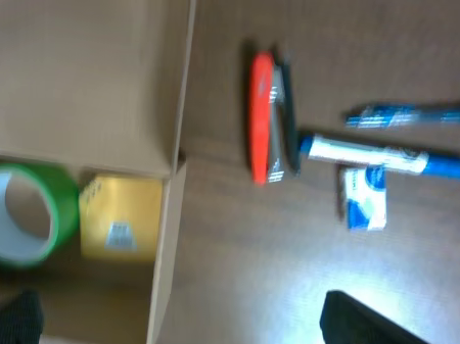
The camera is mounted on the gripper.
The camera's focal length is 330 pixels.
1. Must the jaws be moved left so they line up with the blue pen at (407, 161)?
no
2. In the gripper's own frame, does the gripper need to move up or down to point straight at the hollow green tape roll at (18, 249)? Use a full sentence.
In the gripper's own frame, pointing straight at the hollow green tape roll at (18, 249) requires the gripper to move down.
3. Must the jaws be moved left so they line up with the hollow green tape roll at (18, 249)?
yes
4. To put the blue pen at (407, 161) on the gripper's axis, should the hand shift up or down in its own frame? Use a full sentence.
For pointing at the blue pen at (407, 161), the required vertical shift in the gripper's frame is down.
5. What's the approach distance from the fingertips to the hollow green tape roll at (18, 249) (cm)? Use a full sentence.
The along-axis distance from the fingertips to the hollow green tape roll at (18, 249) works out to 18.0cm.
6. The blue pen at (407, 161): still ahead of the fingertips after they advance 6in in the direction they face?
yes
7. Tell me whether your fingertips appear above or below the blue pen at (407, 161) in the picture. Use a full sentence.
In the picture, the fingertips are below the blue pen at (407, 161).
